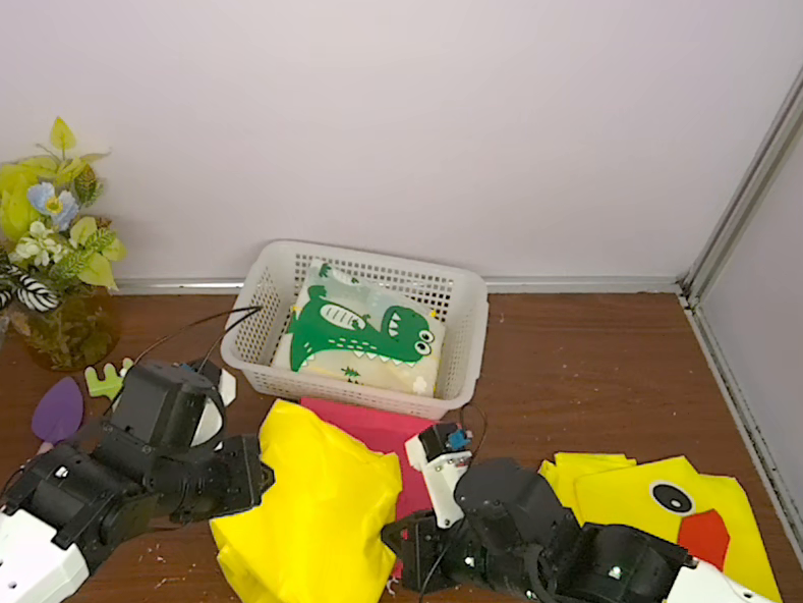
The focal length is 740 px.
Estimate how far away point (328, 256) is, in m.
1.15
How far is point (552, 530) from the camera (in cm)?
55.4
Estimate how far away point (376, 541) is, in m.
0.75
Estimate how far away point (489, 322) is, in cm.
104.7
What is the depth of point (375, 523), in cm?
73.6
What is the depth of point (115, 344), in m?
1.16
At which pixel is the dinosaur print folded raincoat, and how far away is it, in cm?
(352, 326), 108.4 cm
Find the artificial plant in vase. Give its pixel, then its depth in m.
(37, 248), 0.962 m
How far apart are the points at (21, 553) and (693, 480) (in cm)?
86.9
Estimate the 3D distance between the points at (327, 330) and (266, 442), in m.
0.36
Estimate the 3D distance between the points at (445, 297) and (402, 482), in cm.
46.7
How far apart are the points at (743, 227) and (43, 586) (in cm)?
111.8
